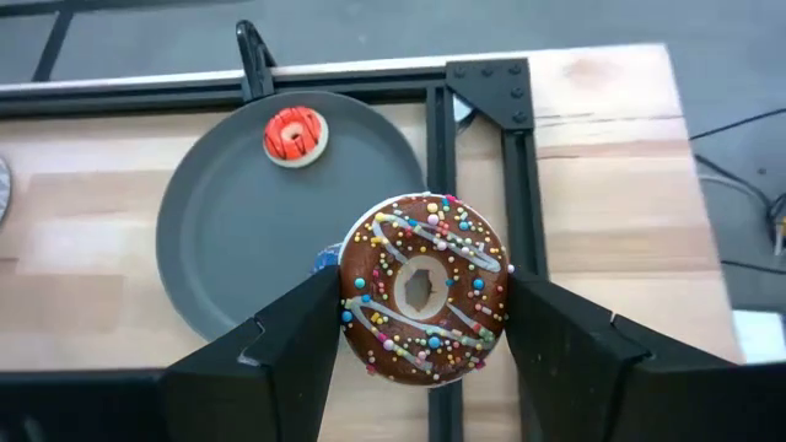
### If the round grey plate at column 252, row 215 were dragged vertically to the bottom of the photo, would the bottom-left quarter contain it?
yes

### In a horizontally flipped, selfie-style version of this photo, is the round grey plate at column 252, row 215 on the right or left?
right

